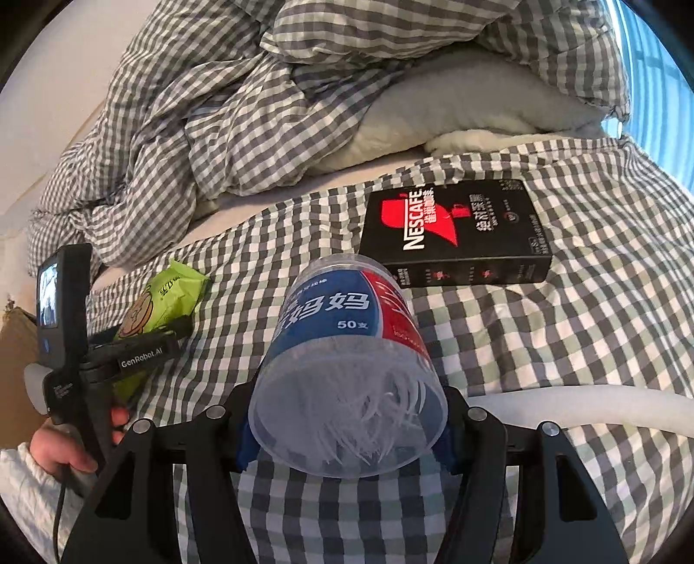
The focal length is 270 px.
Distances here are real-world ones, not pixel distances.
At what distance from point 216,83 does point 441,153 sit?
0.914ft

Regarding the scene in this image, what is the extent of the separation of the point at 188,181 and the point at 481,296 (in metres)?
0.380

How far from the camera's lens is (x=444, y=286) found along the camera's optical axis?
0.157 m

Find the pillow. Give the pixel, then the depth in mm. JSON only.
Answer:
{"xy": [456, 100], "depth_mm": 195}

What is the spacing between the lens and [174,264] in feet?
0.806

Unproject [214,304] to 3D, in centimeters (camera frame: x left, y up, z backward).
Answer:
(11.9, -1.2, -21.9)

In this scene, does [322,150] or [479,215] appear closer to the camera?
[479,215]

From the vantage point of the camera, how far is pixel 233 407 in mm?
80

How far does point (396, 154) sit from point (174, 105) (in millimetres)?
289

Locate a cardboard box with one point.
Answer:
(15, 330)

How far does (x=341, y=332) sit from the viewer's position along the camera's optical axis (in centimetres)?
7.4

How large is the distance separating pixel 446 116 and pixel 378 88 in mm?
75

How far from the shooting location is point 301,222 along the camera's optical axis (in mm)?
241

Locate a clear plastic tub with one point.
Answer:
(347,360)

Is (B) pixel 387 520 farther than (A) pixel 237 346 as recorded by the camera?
No

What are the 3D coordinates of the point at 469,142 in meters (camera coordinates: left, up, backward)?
(-0.114, 0.140, -0.204)

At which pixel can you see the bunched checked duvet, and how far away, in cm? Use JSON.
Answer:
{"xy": [208, 130], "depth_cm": 25.5}

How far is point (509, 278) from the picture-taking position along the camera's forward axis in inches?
5.44

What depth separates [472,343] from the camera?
131 mm

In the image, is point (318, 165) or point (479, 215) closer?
point (479, 215)

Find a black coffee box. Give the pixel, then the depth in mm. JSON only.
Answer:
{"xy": [456, 234], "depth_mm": 147}

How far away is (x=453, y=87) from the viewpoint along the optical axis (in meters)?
0.188
